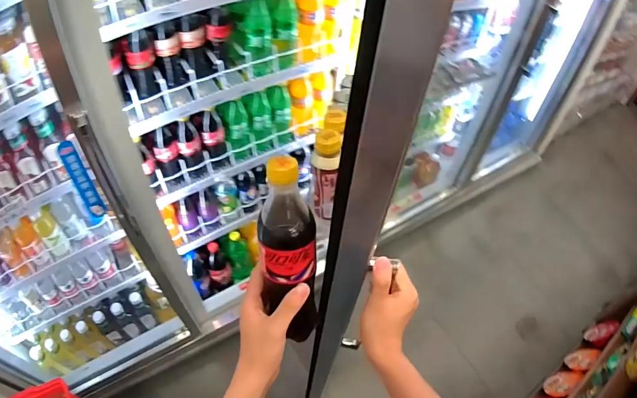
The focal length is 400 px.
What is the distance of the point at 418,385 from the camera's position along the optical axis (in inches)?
16.35

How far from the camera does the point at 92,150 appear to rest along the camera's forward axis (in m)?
0.611

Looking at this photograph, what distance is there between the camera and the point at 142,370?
4.333 feet

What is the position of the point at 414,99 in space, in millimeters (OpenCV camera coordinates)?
(62, -66, 250)

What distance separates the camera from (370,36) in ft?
0.746

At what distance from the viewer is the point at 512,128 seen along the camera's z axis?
2.171 metres

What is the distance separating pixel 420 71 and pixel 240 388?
361 mm

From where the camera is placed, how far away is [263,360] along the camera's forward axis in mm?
407

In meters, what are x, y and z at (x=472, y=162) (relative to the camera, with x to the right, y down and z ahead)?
(0.724, -0.181, 1.790)

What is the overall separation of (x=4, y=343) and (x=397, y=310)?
1.274 metres

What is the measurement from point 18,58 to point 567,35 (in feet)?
7.735

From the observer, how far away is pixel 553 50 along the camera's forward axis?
6.025 feet

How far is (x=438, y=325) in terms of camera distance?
65.30 inches

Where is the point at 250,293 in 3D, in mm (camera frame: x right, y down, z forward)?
(-80, 109, 450)

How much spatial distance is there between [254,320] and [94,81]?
0.497m

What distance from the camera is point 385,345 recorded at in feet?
1.420
